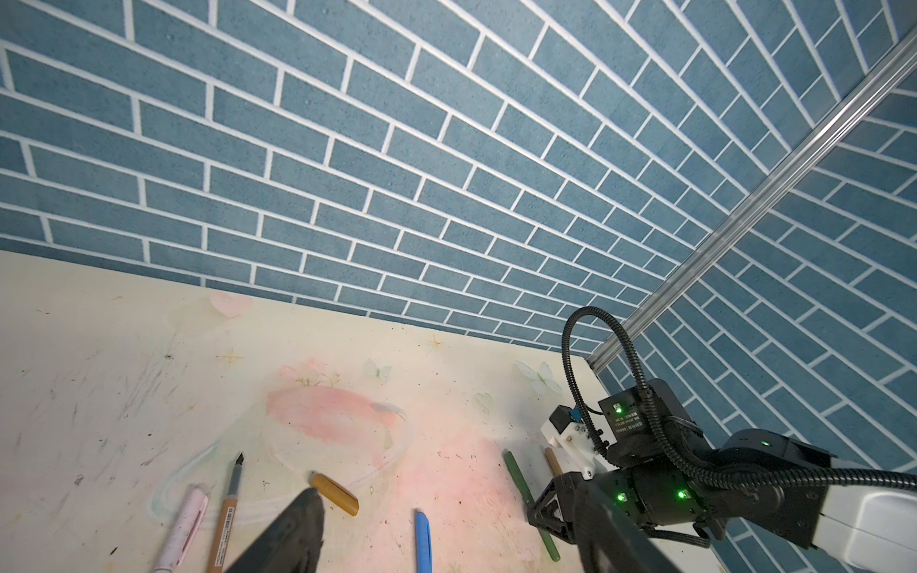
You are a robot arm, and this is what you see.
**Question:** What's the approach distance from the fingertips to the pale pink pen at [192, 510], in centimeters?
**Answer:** about 12.5 cm

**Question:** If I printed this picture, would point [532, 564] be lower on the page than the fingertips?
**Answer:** yes

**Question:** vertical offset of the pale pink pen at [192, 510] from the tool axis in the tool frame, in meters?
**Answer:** down by 0.188 m

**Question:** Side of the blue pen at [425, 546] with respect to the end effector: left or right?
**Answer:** left

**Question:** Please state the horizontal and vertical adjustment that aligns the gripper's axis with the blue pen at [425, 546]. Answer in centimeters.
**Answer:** left by 2.0 cm, down by 28.3 cm

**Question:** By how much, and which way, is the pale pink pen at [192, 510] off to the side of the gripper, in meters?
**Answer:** left by 0.225 m

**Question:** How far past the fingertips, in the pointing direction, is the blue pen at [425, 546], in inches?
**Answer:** about 5.8 in

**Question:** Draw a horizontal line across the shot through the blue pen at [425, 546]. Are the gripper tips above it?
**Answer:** yes

